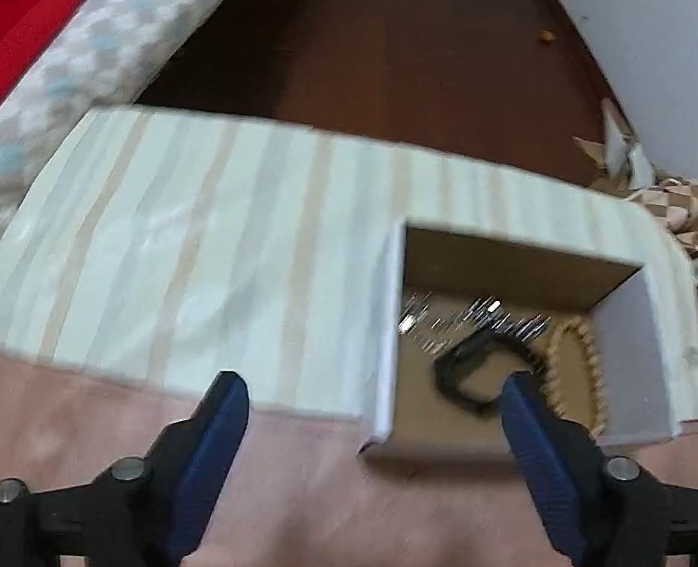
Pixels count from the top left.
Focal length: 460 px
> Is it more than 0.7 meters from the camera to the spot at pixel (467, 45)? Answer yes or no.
Yes.
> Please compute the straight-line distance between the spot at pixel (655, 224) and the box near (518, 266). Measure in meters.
About 0.223 meters.
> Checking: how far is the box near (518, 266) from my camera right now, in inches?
The depth is 10.8 inches.
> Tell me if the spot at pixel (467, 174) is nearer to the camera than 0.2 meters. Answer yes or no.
No.
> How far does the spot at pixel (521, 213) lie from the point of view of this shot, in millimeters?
357 millimeters.
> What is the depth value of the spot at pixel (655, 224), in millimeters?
About 372 millimeters.
